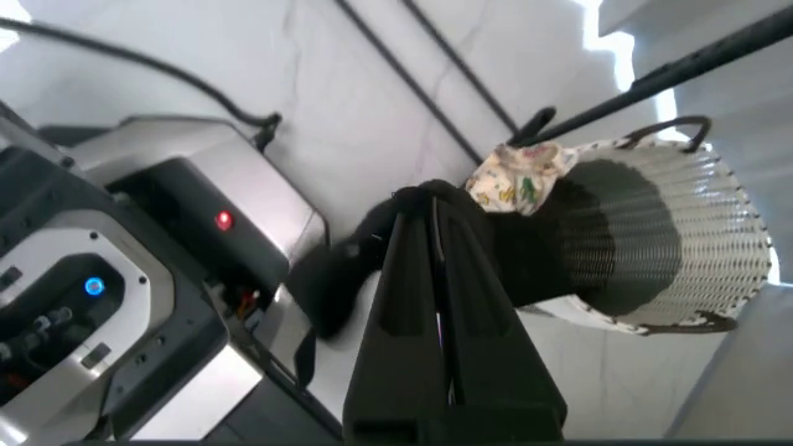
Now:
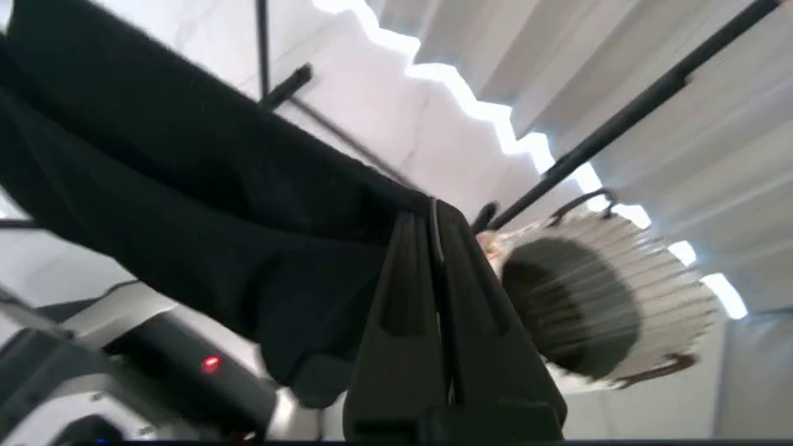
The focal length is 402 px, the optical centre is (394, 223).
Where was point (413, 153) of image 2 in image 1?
[477, 29]
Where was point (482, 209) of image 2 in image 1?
[538, 112]
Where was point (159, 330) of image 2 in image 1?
[174, 174]
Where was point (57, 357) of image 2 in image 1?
[54, 184]
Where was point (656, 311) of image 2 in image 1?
[699, 263]
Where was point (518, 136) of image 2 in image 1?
[602, 33]
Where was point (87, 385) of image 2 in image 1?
[86, 221]
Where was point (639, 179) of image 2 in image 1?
[730, 114]
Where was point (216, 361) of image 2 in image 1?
[230, 218]
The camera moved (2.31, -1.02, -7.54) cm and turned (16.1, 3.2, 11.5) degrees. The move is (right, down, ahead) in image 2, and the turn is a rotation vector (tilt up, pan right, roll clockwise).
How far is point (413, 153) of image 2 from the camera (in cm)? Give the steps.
In image 1: (477, 29)
Lens distortion: small
Without the rotation = (477, 29) rotated by (-16.1, -3.2, -11.5) degrees = (422, 146)
Disparity in x = 422 - 413 = 9 px, too small to triangulate
Depth by eye ~ 126.1 cm
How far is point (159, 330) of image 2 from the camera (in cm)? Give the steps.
In image 1: (174, 174)
Lens distortion: small
Without the rotation = (174, 174) rotated by (-16.1, -3.2, -11.5) degrees = (145, 337)
Disparity in x = 145 - 159 = -14 px
Pixels from centre = 145 - 394 = -249 px
Depth = (focal length * move right - pixels from centre * move ahead) / disparity = (402 * 2.31 - (-249) * (-7.54)) / (-14) = (928.62 - 1877.46) / (-14) = -948.84 / (-14) = 67.8 cm
